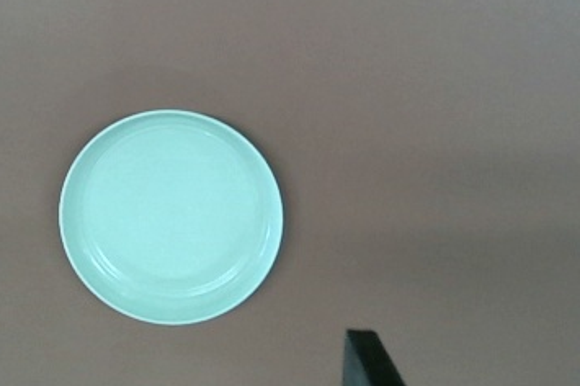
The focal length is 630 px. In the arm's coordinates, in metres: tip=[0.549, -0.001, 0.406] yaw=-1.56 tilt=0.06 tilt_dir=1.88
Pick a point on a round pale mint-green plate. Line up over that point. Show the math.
Round pale mint-green plate: pixel (170, 201)
Where the gripper would land: (213, 123)
Gap right in the picture ≈ -0.040 m
Gap up in the picture ≈ -0.075 m
Picture right, in the arm's axes = (cos(yaw), sin(yaw)) = (cos(-1.56), sin(-1.56)) = (0.011, -1.000)
Picture up, in the arm's axes = (-sin(yaw), cos(yaw)) = (1.000, 0.011)
Move = gap right × picture right + gap up × picture up = -0.040 × (0.011, -1.000) + (-0.075) × (1.000, 0.011) = (-0.075, 0.039) m
Goal = tip + move = (0.549, -0.001) + (-0.075, 0.039) = (0.474, 0.038) m
Distance to move = √((-0.075)² + 0.039²) = 0.085 m
Lined up to begin with (within 0.02 m)? 0.085 ≥ 0.02, so no
